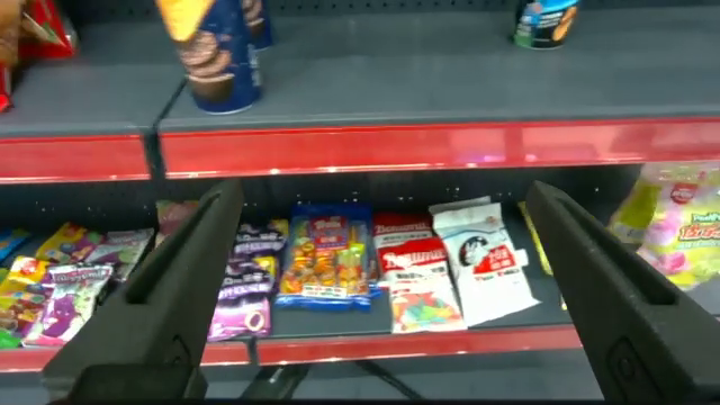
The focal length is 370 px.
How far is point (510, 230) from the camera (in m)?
0.761
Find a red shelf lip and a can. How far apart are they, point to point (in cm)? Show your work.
Red shelf lip: at (521, 144), depth ≈ 32.6 cm
Can: at (538, 32), depth ≈ 41.9 cm
Offset in the image plane ≈ 15.9 cm
Depth offset = 41.9 − 32.6 = 9.3 cm
Straight-line distance = √(offset in the image plane² + depth offset²) = √(15.9² + 9.3²) = 18.4 cm
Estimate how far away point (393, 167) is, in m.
0.329
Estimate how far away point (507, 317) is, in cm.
63.2
